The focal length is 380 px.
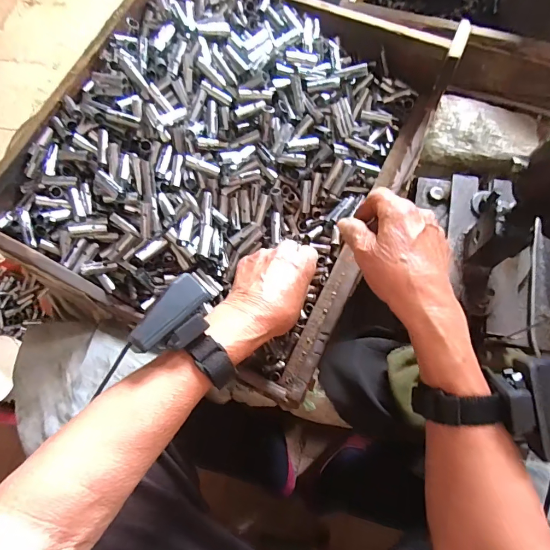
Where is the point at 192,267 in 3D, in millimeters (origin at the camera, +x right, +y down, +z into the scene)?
(-94, -7, 441)

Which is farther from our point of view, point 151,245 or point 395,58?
point 395,58

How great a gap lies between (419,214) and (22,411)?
1.515ft

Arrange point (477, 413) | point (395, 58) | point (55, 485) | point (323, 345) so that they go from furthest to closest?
point (395, 58) > point (323, 345) > point (477, 413) > point (55, 485)

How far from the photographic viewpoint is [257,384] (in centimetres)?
39.2

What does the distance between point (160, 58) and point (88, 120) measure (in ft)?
0.347

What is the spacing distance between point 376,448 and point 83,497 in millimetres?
625

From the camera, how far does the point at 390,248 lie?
1.022ft

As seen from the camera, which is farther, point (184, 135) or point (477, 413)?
point (184, 135)

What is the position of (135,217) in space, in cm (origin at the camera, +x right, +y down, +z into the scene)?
(-15.5, -6.1, 43.1)

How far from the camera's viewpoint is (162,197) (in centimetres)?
42.8

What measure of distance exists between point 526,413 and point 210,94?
42.7 cm

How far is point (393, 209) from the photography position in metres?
0.323

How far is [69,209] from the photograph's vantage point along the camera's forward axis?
16.49 inches

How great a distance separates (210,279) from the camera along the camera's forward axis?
449mm

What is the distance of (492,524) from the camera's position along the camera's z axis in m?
0.254

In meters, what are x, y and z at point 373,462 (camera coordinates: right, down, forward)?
(0.194, 0.371, 0.728)

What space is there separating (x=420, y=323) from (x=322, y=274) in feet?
0.569

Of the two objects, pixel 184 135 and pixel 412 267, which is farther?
pixel 184 135

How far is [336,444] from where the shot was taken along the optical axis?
2.478 feet

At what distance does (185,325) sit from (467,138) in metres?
0.464

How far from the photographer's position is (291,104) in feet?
1.553

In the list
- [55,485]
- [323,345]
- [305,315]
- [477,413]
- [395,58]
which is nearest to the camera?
[55,485]
